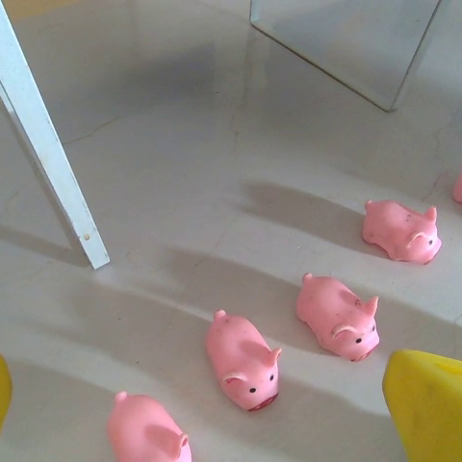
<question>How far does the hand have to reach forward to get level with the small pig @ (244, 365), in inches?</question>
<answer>2.5</answer>
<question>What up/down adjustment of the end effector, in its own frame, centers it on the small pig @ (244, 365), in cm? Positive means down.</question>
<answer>6.3</answer>
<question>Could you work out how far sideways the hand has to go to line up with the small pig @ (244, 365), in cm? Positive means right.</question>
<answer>2.4</answer>
